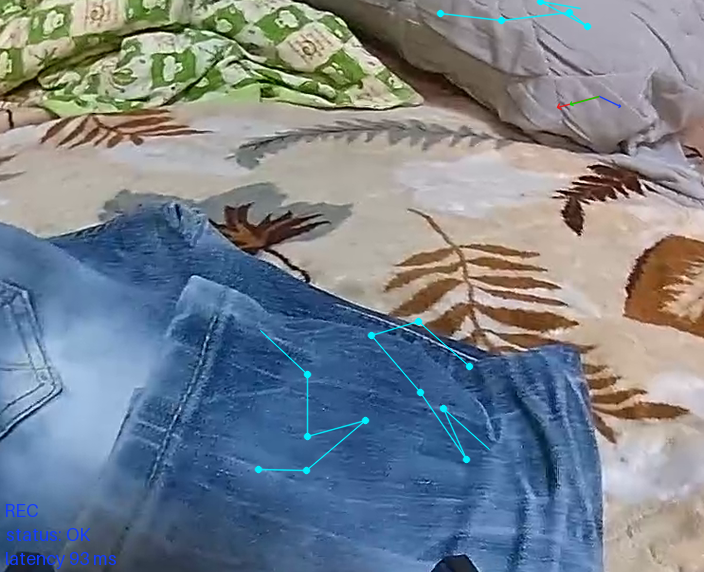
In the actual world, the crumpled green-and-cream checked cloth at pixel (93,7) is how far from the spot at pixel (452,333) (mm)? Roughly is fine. 438 mm
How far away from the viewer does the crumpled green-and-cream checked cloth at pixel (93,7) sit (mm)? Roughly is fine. 465 mm
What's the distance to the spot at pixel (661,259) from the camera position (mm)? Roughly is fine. 369 mm
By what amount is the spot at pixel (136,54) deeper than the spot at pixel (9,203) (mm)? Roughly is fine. 114 mm
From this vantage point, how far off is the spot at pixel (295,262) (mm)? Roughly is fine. 325 mm
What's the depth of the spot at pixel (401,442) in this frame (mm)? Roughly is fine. 193 mm
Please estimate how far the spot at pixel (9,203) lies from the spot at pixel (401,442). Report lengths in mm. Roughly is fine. 331 mm
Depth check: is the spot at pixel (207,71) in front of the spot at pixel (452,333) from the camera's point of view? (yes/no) No
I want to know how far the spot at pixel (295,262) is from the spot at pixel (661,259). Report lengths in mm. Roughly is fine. 254 mm
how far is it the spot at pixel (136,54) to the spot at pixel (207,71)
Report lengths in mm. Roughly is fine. 67 mm
